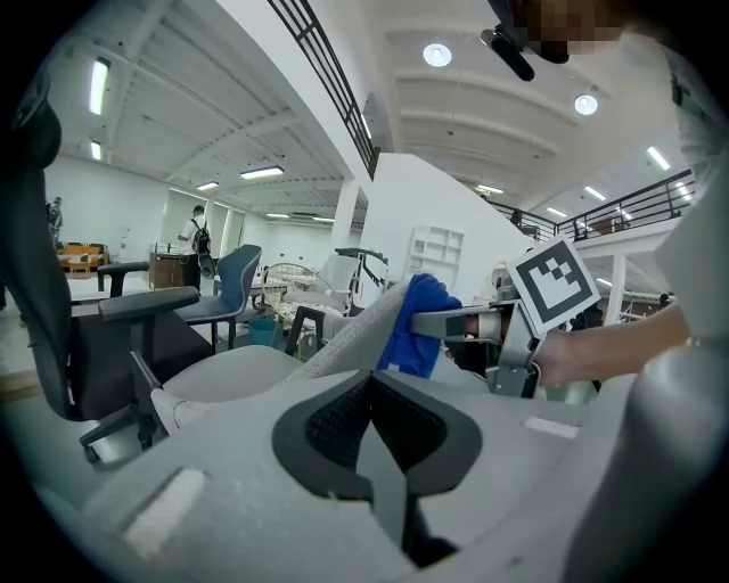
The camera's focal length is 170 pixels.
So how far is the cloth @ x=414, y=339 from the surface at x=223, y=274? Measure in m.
1.23
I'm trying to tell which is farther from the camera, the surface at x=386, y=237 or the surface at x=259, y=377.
surface at x=386, y=237
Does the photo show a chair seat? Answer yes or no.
Yes.
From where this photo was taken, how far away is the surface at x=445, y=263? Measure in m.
3.17
